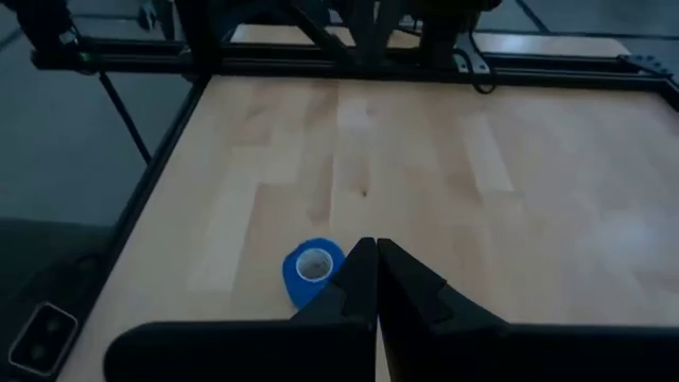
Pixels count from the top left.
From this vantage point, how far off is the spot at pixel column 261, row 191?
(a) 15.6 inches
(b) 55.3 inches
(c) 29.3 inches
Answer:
(a) 15.6 inches
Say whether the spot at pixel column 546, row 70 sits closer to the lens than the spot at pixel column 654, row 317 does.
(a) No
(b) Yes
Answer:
(a) No
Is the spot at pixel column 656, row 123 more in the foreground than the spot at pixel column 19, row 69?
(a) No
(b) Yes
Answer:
(b) Yes
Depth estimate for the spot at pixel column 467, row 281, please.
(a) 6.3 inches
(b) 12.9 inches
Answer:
(b) 12.9 inches
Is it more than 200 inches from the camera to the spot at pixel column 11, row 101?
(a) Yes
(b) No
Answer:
(b) No
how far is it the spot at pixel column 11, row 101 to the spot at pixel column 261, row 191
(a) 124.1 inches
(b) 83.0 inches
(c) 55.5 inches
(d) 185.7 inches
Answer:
(b) 83.0 inches
